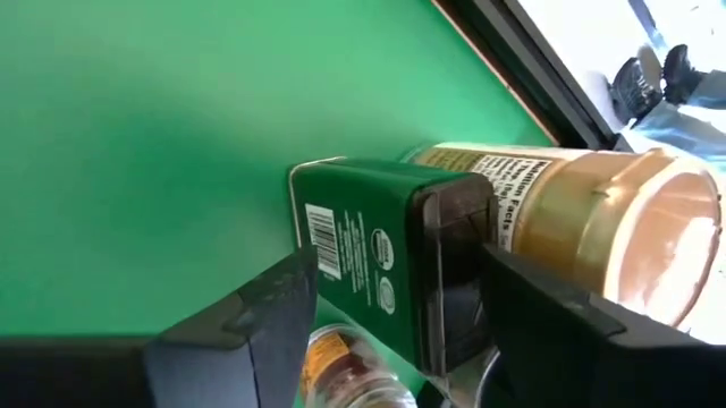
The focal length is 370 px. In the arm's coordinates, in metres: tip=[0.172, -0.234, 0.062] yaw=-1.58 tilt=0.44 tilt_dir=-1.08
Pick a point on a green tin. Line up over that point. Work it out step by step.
Green tin: pixel (374, 255)
Spot straight below the gripper: (399, 267)
Gap right in the picture ≈ -0.005 m
Gap up in the picture ≈ 0.003 m
Picture right, in the arm's axes = (cos(yaw), sin(yaw)) = (cos(-1.58), sin(-1.58)) = (-0.009, -1.000)
Picture up, in the arm's axes = (-sin(yaw), cos(yaw)) = (1.000, -0.009)
Move = gap right × picture right + gap up × picture up = -0.005 × (-0.009, -1.000) + 0.003 × (1.000, -0.009) = (0.003, 0.005) m
Target = tip + move = (0.172, -0.234) + (0.003, 0.005) = (0.175, -0.229) m
Distance to move = √(0.003² + 0.005²) = 0.006 m
Lined up before moving (within 0.02 m)? 0.006 < 0.02, so yes
